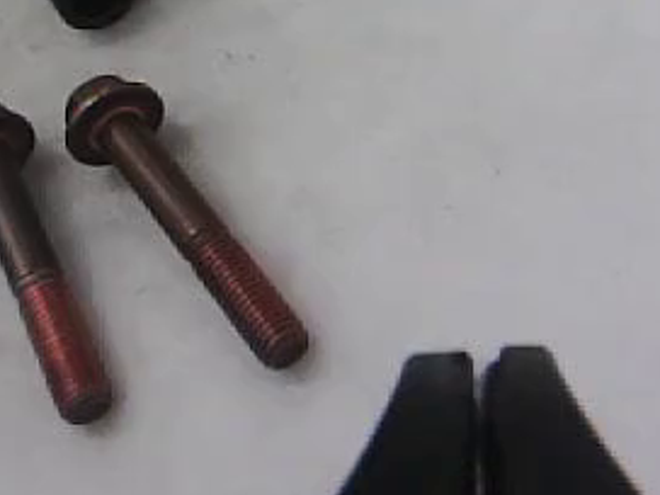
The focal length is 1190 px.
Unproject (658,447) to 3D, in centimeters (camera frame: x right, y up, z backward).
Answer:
(5.0, -3.1, -18.3)

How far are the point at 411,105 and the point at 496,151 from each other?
0.022 meters

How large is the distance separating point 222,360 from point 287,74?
6.2 cm

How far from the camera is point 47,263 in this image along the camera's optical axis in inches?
9.04

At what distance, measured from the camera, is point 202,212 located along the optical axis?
0.735 ft

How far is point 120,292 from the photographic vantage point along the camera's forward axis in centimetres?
23.1

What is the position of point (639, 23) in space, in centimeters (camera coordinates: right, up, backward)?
(5.9, 4.3, -22.2)

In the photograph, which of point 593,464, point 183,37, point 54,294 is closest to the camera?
point 593,464

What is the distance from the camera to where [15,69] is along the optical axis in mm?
271

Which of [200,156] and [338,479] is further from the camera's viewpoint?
[200,156]

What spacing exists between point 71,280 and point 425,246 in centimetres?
6.9

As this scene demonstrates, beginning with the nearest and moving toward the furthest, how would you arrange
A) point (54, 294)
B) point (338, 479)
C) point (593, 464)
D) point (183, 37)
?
point (593, 464), point (338, 479), point (54, 294), point (183, 37)

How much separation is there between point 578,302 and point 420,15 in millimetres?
74

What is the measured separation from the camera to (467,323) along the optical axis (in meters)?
0.204

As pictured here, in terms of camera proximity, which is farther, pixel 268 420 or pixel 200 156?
pixel 200 156

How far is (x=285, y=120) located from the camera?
0.785 feet

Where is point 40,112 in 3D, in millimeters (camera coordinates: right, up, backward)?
(-61, 29, -262)

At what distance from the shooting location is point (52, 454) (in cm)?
21.9

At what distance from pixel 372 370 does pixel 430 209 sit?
0.031m

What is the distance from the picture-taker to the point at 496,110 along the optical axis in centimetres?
22.3

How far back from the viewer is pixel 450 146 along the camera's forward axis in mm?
223
